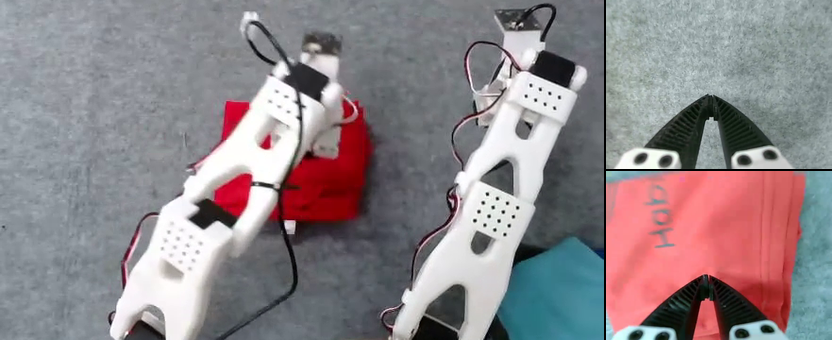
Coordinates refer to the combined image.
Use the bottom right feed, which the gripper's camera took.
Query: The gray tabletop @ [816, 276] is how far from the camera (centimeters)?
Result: 15.7 cm.
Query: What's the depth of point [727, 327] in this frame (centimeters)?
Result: 7.9 cm.
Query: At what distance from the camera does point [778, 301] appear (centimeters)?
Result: The depth is 14.9 cm.
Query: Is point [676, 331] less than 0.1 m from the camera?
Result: yes
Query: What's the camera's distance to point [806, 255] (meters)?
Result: Depth: 0.149 m.
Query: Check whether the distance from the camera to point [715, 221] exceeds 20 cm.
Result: no
